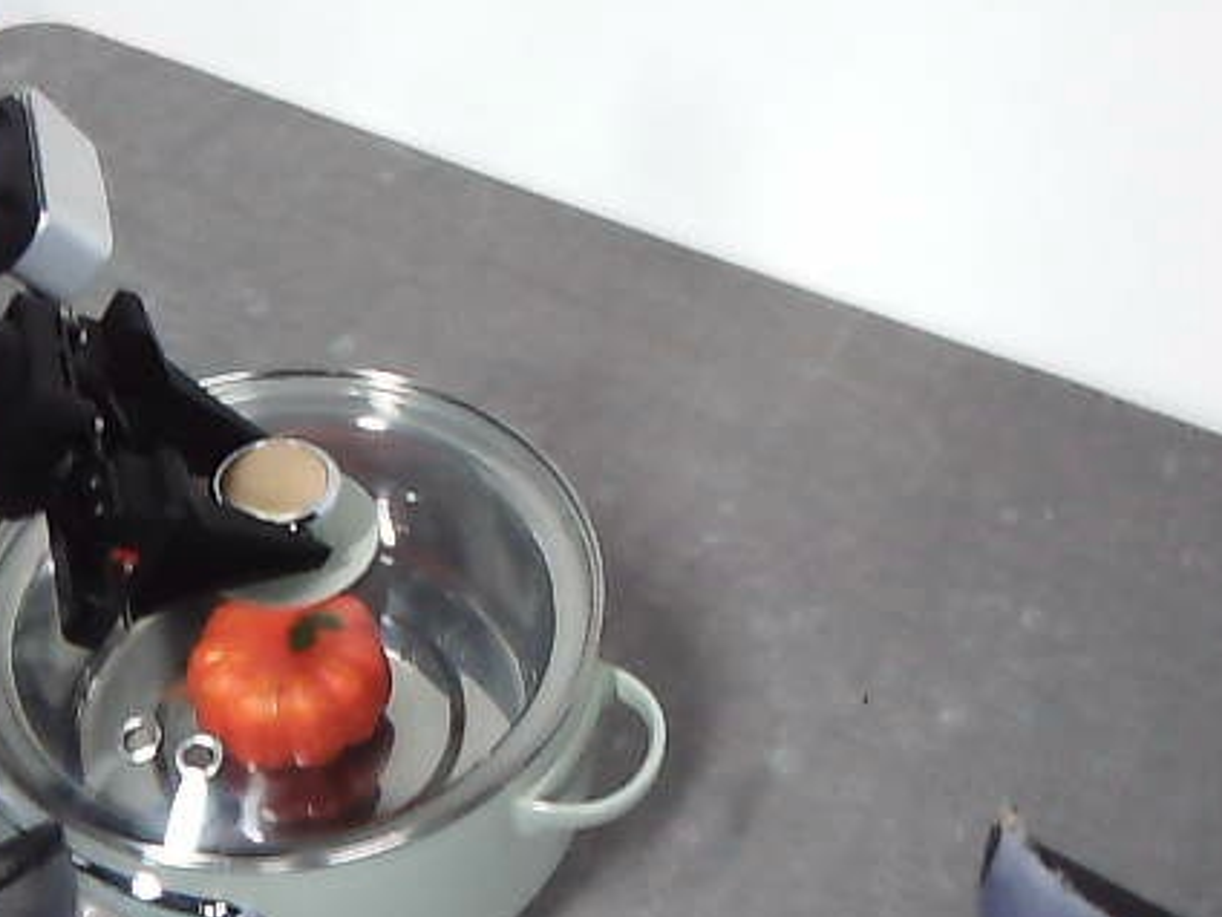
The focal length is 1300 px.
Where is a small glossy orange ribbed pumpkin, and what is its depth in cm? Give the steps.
Position in the image: (292, 679)
Edge pixels: (188, 688), (389, 678)
Apparent size = √((389 − 188)² + (688 − 678)²) = 201 px
Real size ≈ 7.9 cm
Distance from the camera = focal length × real size / apparent size = 1300 × 7.9 / 201 = 51.1 cm
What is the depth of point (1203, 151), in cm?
67.1
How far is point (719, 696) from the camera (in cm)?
63.6
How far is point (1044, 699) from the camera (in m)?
0.64
